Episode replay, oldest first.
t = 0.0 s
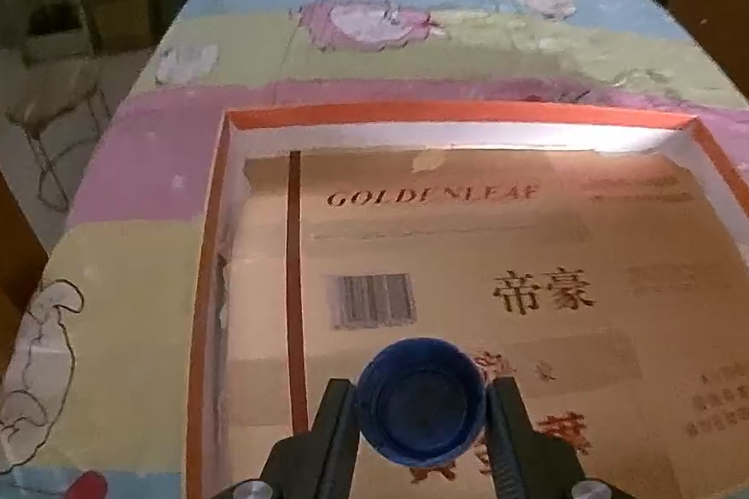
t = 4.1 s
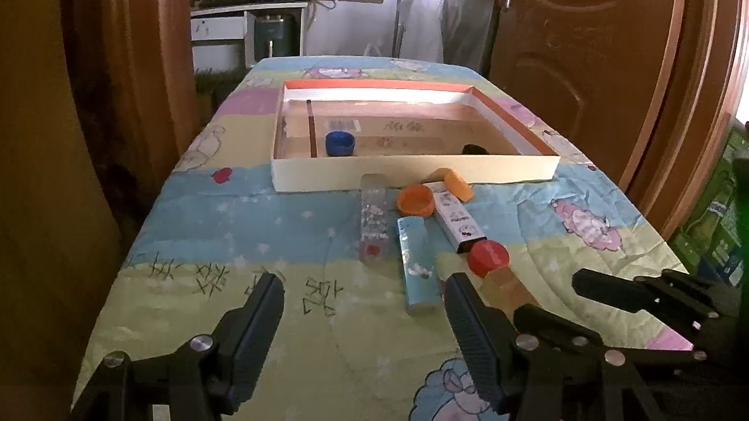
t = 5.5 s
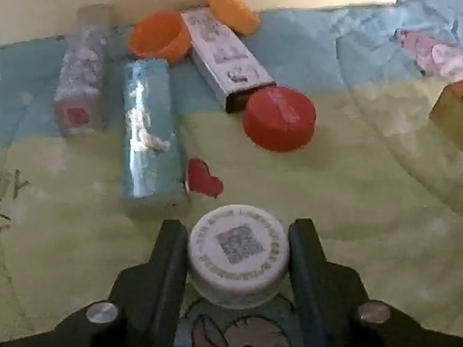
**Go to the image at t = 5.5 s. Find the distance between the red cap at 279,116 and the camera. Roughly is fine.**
Around 17 cm.

